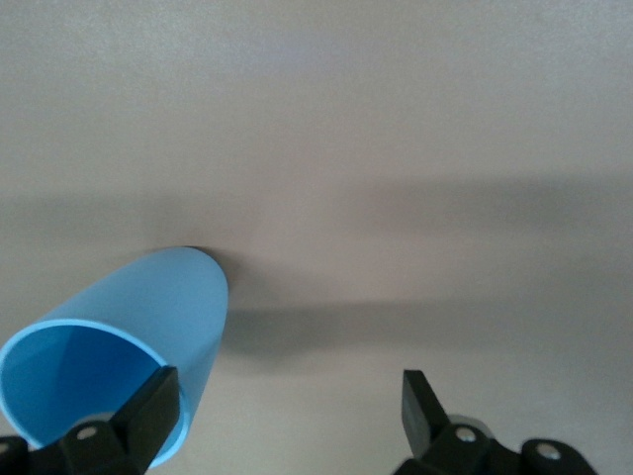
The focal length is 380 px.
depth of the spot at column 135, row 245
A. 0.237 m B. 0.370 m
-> A.
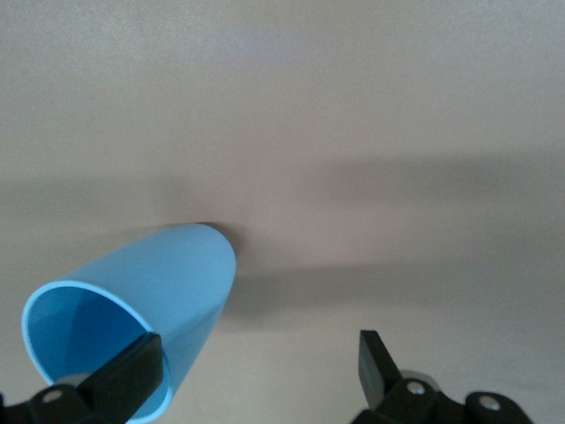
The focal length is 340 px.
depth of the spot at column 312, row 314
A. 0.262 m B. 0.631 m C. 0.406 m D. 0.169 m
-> A.
